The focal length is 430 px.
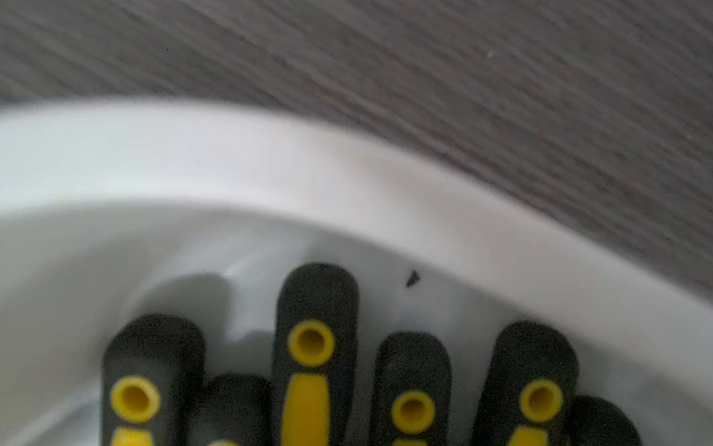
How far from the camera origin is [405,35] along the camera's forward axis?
0.281ft

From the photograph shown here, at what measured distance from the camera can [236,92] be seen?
0.295 feet

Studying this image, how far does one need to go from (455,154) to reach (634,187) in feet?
0.130

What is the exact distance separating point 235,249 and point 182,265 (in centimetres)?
1.1

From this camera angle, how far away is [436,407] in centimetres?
8.4

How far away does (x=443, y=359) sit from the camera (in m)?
0.085

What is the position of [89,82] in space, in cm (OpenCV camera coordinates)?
(-5.1, -2.6, 9.2)

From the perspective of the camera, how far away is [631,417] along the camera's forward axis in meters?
0.089

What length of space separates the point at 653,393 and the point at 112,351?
0.113m

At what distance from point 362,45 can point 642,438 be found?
0.101 metres

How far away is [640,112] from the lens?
0.083m

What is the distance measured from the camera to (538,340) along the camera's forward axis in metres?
0.082

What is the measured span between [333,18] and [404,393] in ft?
0.229

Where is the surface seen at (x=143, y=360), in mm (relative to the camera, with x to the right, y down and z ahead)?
(-39, 24, 86)

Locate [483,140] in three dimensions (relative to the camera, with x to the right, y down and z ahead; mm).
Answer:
(27, -16, 87)

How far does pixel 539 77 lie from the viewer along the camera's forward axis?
8.4 cm

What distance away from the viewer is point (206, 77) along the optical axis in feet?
0.295
